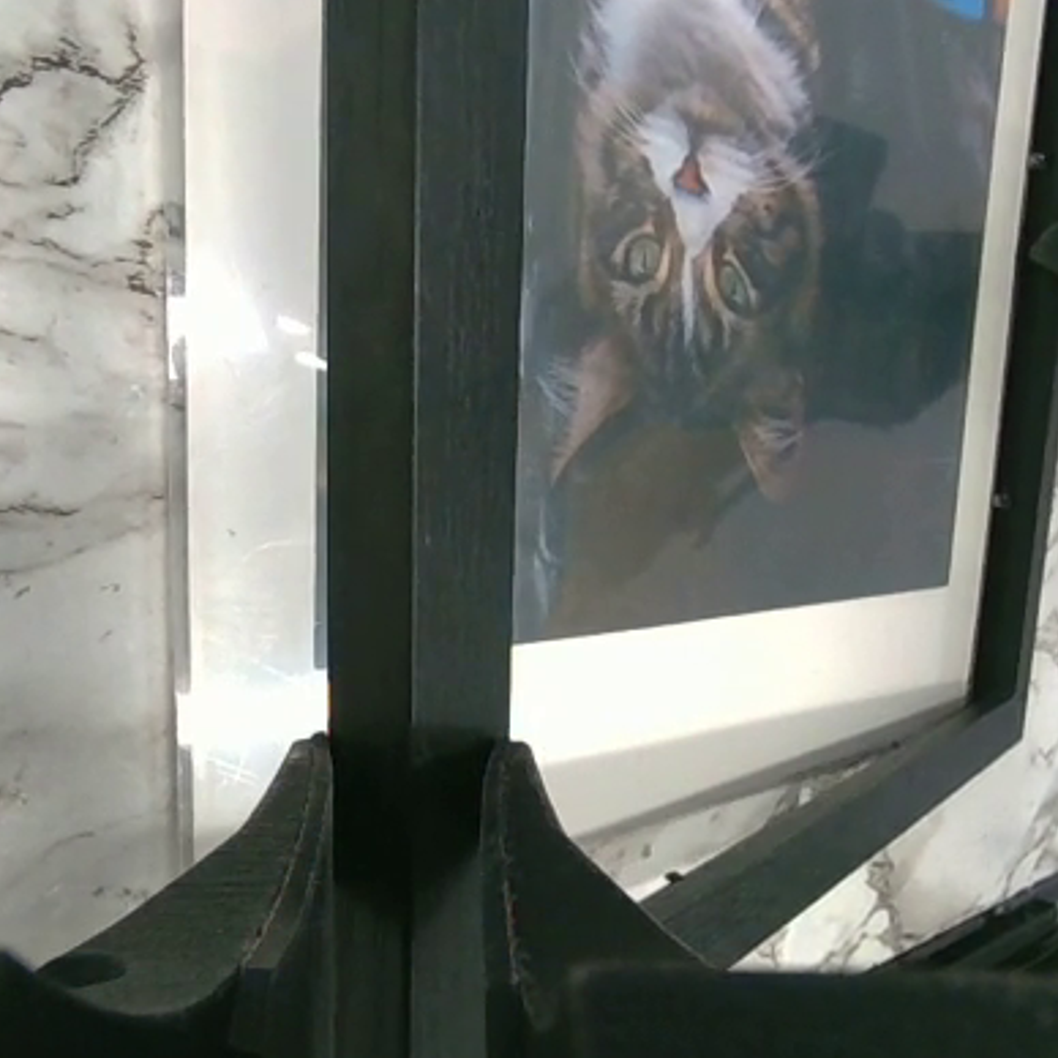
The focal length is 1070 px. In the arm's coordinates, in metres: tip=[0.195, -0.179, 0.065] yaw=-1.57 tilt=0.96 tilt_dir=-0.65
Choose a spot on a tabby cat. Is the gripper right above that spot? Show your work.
Tabby cat: at (696, 53)
Where the gripper would land: (228, 702)
Error right in the image: about 0.120 m
Error up in the image: about 0.134 m
Image right, in the arm's axes = (cos(yaw), sin(yaw)) = (cos(-1.57), sin(-1.57)) = (0.001, -1.000)
Image up, in the arm's axes = (-sin(yaw), cos(yaw)) = (1.000, 0.001)
Move = error right * image right + error up * image up = 0.120 * (0.001, -1.000) + 0.134 * (1.000, 0.001) = (0.134, -0.120) m
Target = tip + move = (0.195, -0.179) + (0.134, -0.120) = (0.329, -0.299) m
Length of the move = sqrt(0.134^2 + (-0.120)^2) = 0.180 m
Lined up (within 0.02 m)? 0.180 >= 0.02, so no
